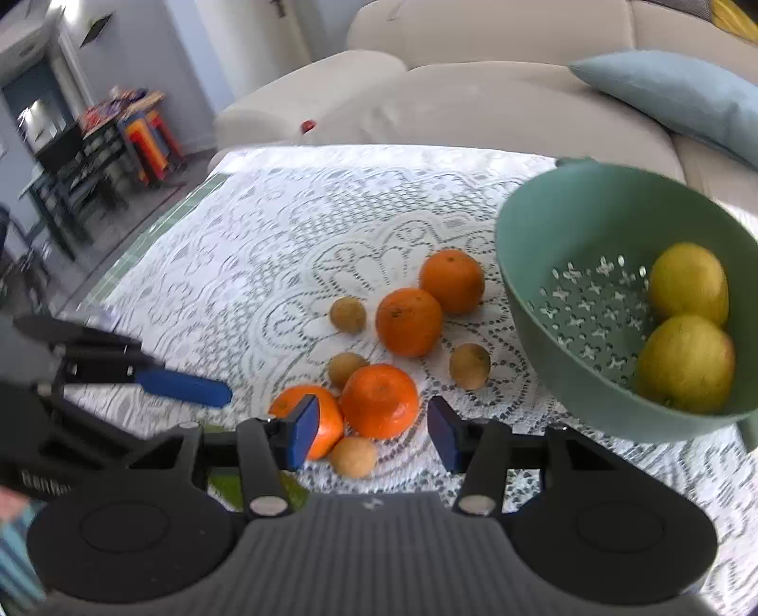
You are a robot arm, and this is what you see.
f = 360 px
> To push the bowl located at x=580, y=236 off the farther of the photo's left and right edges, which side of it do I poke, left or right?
right
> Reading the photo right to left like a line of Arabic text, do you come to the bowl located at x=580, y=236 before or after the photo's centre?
before
